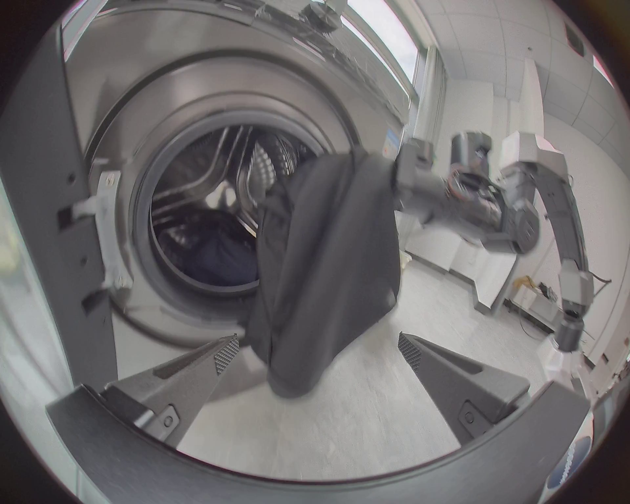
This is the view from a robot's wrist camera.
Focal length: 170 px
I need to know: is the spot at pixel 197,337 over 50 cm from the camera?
Nope.
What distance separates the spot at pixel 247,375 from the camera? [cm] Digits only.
34.3
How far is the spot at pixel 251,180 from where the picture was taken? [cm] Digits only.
45.3
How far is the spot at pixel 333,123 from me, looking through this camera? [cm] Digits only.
22.5
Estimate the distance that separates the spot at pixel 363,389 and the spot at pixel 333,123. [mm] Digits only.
667
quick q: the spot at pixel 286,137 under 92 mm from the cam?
Nope.
